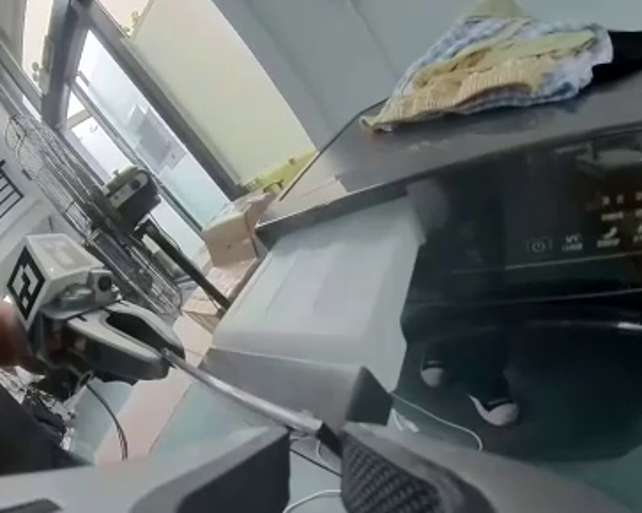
Q1. Assess if the surface at <207, 154> is at a larger distance from the camera than the surface at <202, 315>.
A1. yep

Q2. Assess if the surface at <260, 177> is at a larger distance from the camera than the surface at <328, 75>.
A2. yep

Q3. Assess if the surface at <160, 393> is at a larger distance from the camera than the surface at <89, 142>.
A3. nope

